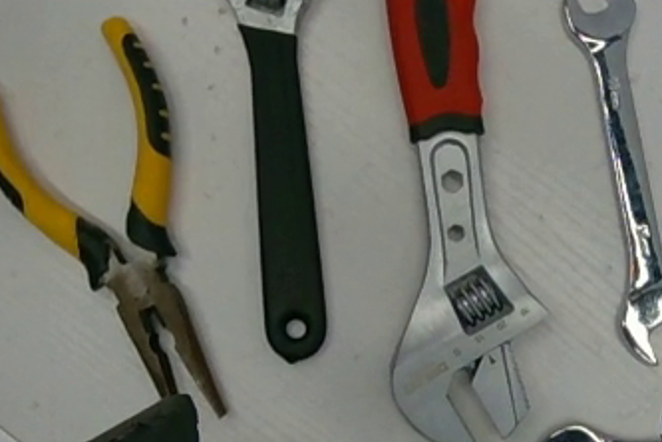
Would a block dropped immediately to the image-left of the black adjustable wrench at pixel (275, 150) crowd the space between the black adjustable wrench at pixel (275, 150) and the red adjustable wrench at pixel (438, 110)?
no

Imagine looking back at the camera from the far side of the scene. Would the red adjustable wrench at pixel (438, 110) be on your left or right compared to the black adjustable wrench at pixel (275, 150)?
left

